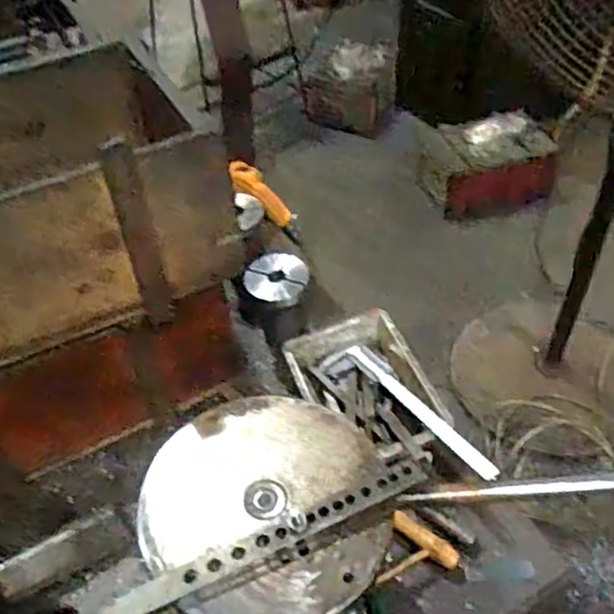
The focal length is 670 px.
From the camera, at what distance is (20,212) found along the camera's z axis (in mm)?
498

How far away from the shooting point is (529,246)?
205.7 cm

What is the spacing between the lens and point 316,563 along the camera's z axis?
468 mm

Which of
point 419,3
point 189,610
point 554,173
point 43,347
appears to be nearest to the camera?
point 189,610

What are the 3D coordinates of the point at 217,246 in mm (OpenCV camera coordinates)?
(-82, -56, 612)

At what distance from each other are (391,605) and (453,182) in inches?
69.43

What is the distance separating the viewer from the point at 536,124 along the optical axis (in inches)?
84.21

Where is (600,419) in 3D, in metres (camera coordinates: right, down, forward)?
(0.677, 0.259, 1.542)

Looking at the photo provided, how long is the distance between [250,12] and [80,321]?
2.43m

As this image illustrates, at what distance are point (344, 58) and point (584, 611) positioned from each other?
2014 mm

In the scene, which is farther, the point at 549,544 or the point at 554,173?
the point at 554,173

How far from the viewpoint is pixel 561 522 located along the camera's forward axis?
1359 millimetres

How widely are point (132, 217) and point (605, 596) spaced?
1.20 meters

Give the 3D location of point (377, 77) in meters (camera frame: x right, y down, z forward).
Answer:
(0.252, -0.822, 2.411)

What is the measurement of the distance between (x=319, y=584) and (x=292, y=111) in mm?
2236

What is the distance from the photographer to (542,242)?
2042 millimetres

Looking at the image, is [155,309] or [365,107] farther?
[365,107]

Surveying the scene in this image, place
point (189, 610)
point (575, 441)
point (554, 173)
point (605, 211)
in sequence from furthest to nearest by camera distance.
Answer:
point (554, 173), point (575, 441), point (605, 211), point (189, 610)

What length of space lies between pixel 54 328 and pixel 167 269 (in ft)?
0.36

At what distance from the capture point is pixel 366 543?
1.572 ft

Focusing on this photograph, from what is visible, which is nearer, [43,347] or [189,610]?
[189,610]

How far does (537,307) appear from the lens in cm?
199.2

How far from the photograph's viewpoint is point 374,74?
2413mm
